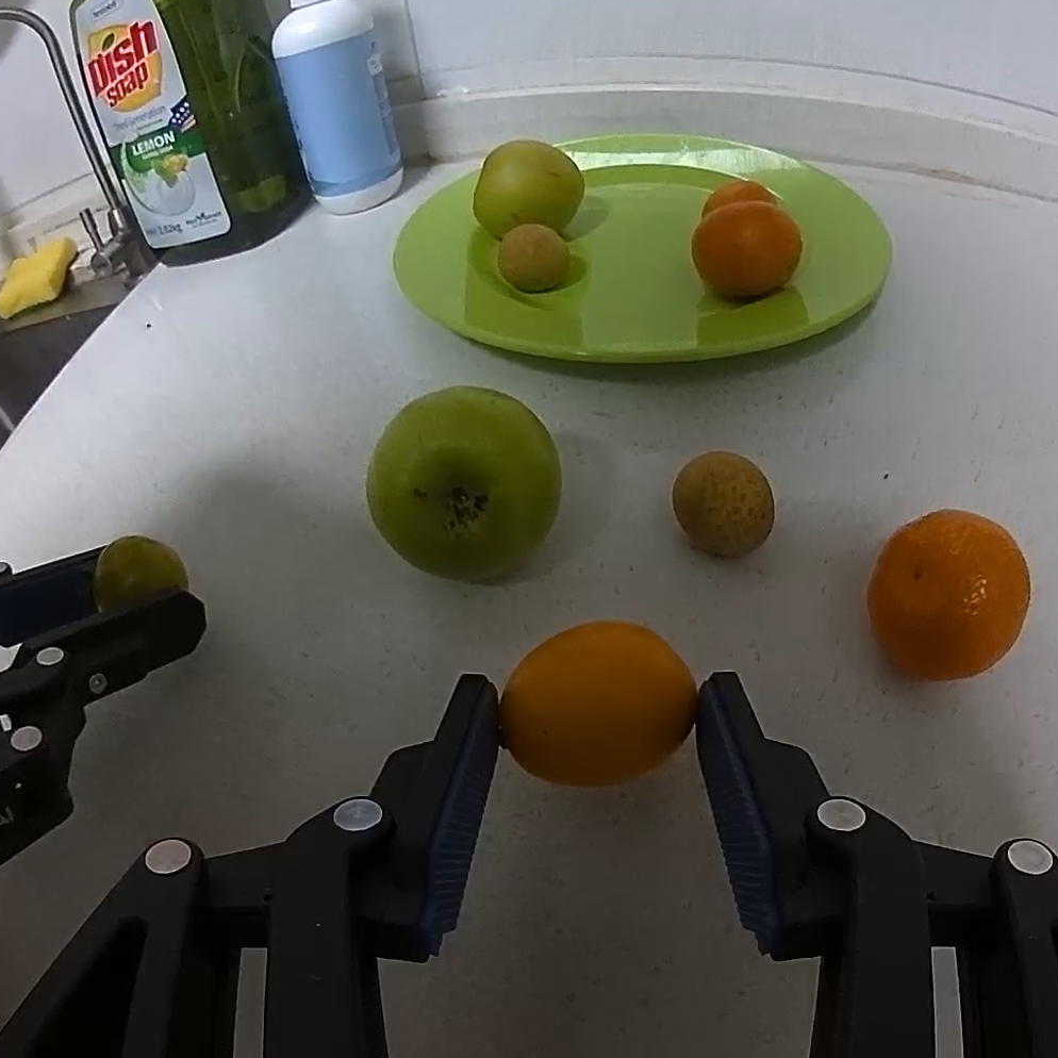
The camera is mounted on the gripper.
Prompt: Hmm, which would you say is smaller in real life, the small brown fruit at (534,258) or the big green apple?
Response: The small brown fruit

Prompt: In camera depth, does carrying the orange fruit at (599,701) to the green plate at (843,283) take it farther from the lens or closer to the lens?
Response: Farther

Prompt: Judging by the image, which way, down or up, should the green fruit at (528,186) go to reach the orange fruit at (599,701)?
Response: Down

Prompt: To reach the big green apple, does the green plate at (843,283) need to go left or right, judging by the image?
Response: Left

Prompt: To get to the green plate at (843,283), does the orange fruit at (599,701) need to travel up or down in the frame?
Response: Up

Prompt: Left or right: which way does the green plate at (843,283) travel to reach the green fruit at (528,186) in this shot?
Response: Left

